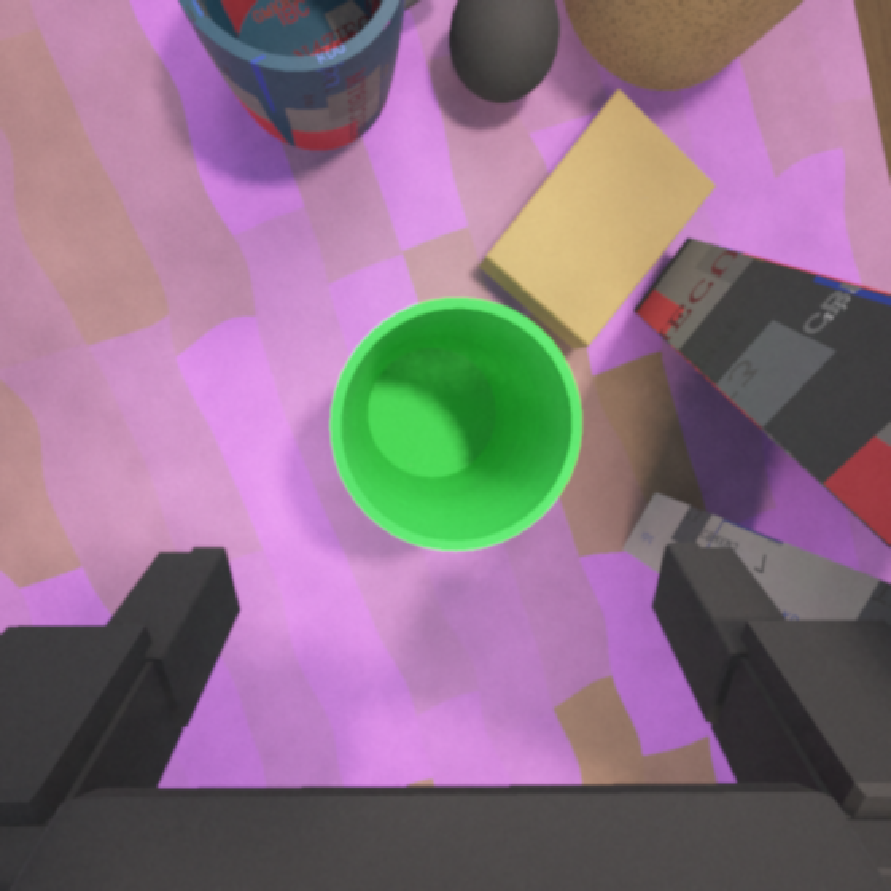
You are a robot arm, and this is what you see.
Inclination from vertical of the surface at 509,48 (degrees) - 51°
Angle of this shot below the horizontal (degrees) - 81°
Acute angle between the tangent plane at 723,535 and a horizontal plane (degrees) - 90°
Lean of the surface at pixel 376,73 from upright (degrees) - 2°
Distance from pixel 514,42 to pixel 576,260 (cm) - 8.0 cm
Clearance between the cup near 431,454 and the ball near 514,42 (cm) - 9.4 cm
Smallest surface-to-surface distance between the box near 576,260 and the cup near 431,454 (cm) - 3.1 cm
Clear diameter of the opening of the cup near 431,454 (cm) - 6.8 cm
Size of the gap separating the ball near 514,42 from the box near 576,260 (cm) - 2.5 cm
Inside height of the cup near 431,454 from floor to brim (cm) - 8.1 cm
